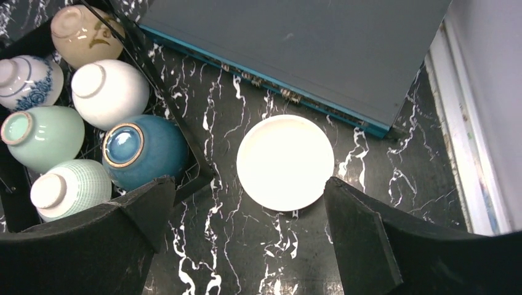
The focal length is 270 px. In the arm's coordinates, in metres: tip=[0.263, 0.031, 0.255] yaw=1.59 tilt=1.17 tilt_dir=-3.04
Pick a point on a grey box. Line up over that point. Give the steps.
Grey box: at (296, 43)
Where the gripper would land: (284, 206)
Gap right in the image ≈ 0.025 m
Gap up in the image ≈ 0.238 m
Image right, in the arm's axes = (cos(yaw), sin(yaw)) = (cos(1.59), sin(1.59)) = (-0.019, 1.000)
Image up, in the arm's axes = (-sin(yaw), cos(yaw)) = (-1.000, -0.019)
Move = gap right × image right + gap up × image up = 0.025 × (-0.019, 1.000) + 0.238 × (-1.000, -0.019) = (-0.238, 0.020) m
New position = tip + move = (0.263, 0.031) + (-0.238, 0.020) = (0.025, 0.051) m
Length of the move = √((-0.238)² + 0.020²) = 0.239 m
Lined up to begin with (within 0.02 m)? 0.239 ≥ 0.02, so no
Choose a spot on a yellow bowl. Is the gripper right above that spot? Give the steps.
Yellow bowl: at (92, 42)
Where the gripper would land: (284, 206)
Gap right in the image ≈ -0.304 m
Gap up in the image ≈ 0.273 m
Image right, in the arm's axes = (cos(yaw), sin(yaw)) = (cos(1.59), sin(1.59)) = (-0.019, 1.000)
Image up, in the arm's axes = (-sin(yaw), cos(yaw)) = (-1.000, -0.019)
Move = gap right × image right + gap up × image up = -0.304 × (-0.019, 1.000) + 0.273 × (-1.000, -0.019) = (-0.267, -0.309) m
New position = tip + move = (0.263, 0.031) + (-0.267, -0.309) = (-0.004, -0.278) m
Length of the move = √((-0.267)² + (-0.309)²) = 0.408 m
Lined up (within 0.02 m)? 0.408 ≥ 0.02, so no
